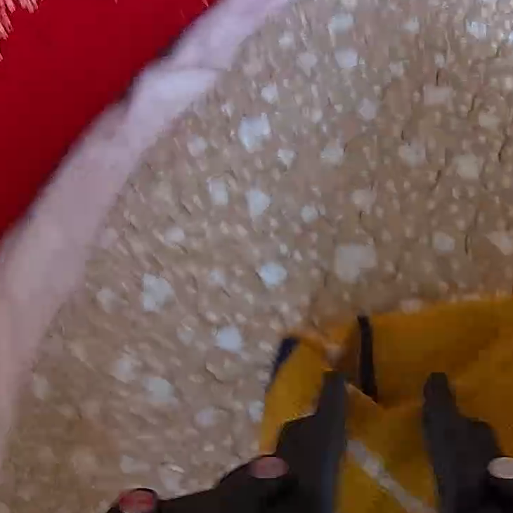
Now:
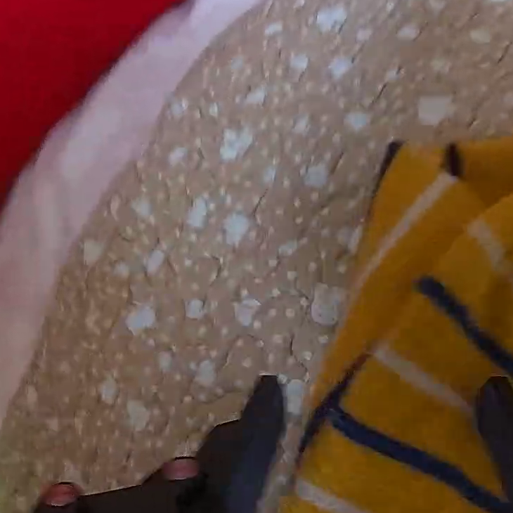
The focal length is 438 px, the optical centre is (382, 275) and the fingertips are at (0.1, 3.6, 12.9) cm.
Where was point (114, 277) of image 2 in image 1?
[59, 416]
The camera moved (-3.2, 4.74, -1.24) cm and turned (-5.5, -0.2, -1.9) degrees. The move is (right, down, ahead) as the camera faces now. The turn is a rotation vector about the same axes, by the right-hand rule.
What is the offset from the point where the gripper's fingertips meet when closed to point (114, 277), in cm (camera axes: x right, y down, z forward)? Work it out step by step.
In image 1: (59, 416)
Lens distortion: too large to triangulate
Depth ≈ 18.2 cm
Right of the camera ≈ -12.9 cm
Down from the camera ≈ 0.1 cm
From the fingertips = (right, down, depth) − fingertips = (-12.9, 0.1, 18.2) − (0.1, 3.6, 12.9) = (-13.0, -3.5, 5.3) cm
Would closing now pinch that exact spot? no
